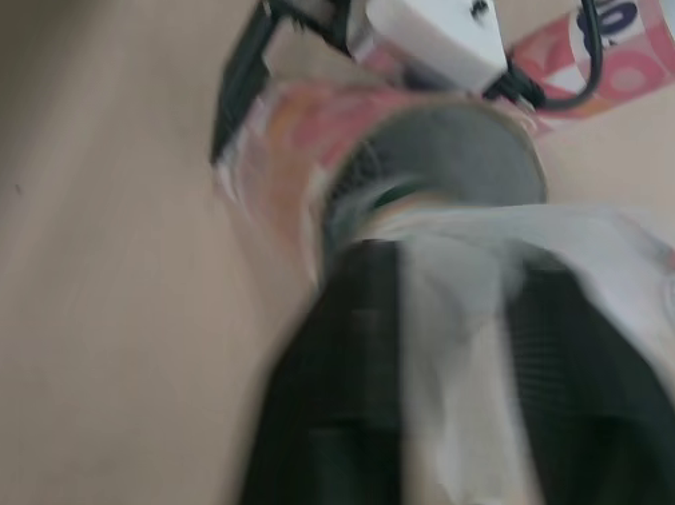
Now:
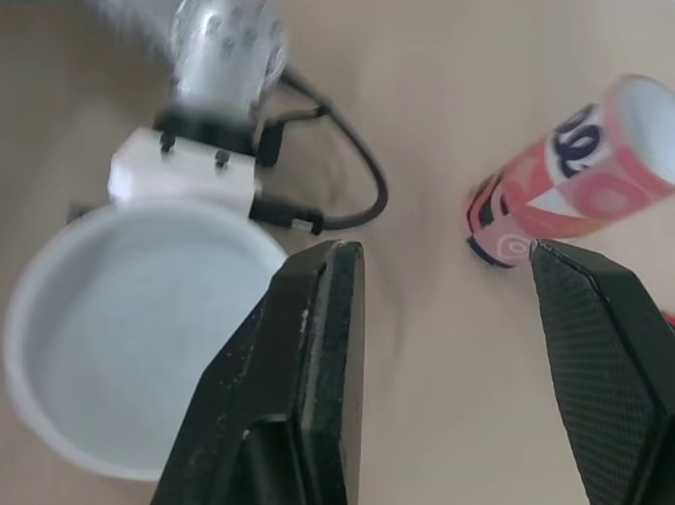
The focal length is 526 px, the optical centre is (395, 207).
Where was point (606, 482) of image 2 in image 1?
on the gripper
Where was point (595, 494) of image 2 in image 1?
on the gripper
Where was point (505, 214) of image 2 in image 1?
hidden
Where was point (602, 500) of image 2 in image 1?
on the gripper
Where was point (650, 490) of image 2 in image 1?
on the gripper
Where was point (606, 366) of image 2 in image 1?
on the gripper
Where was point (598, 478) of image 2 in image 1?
on the gripper
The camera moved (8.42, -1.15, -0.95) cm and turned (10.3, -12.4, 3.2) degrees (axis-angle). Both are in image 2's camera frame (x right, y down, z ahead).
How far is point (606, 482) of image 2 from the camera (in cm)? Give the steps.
In image 1: it moves with the camera, so can't triangulate
Depth by eye ≈ 7.0 cm
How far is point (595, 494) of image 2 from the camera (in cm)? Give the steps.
In image 1: it moves with the camera, so can't triangulate
Depth by eye ≈ 7.3 cm
